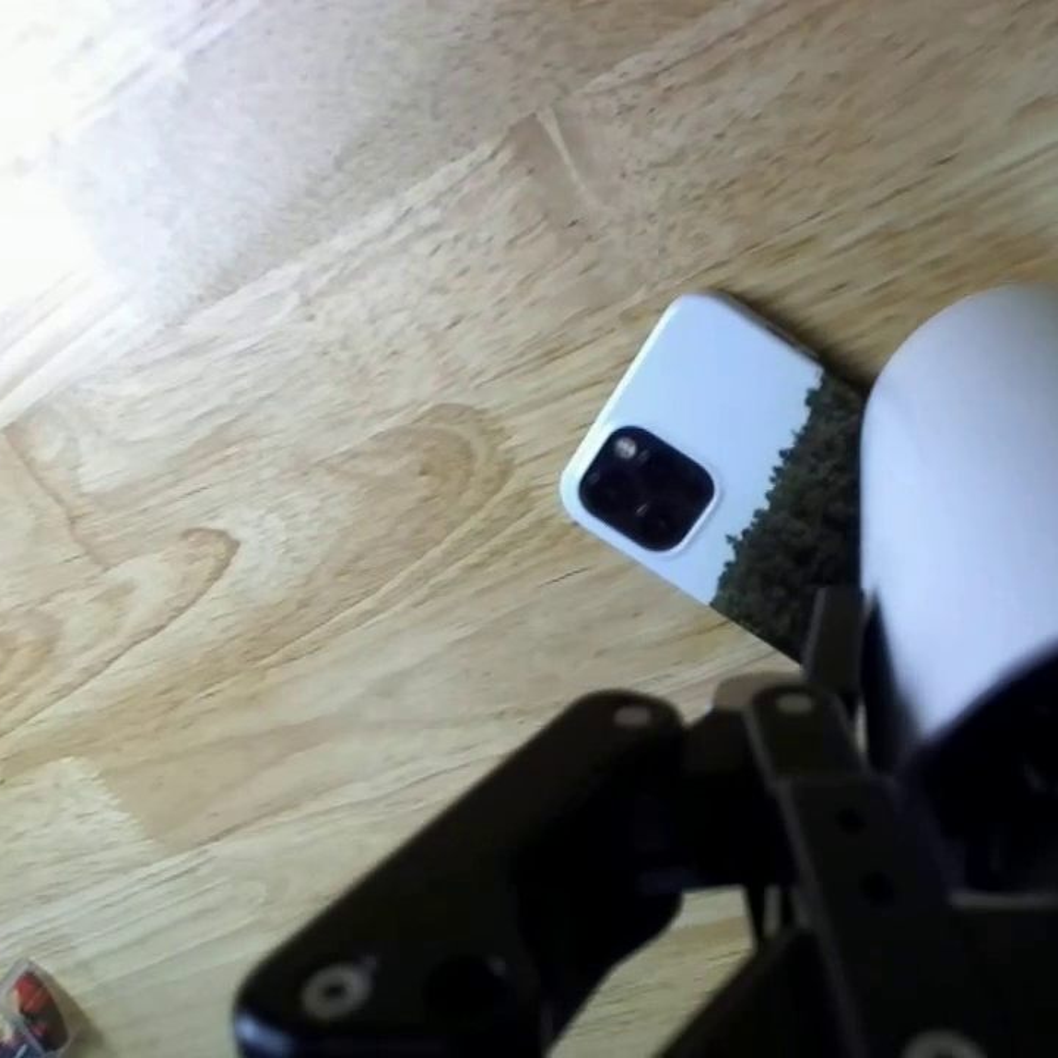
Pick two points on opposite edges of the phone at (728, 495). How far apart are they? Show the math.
Physical span ~ 7.3 cm
Edge pixels: (672, 583), (815, 360)
Span in the image = sqrt((815 - 672)**2 + (583 - 360)**2) = 265 px
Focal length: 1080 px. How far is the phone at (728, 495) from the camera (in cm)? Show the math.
Distance from the camera = focal length * physical span / span in the image = 1080 * 7.3 / 265 = 29.8 cm
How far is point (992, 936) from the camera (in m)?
0.092
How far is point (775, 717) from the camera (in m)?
0.126
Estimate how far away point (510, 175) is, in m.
0.265
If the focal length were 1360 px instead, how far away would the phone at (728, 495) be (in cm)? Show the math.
Distance from the camera = focal length * physical span / span in the image = 1360 * 7.3 / 265 = 37.5 cm
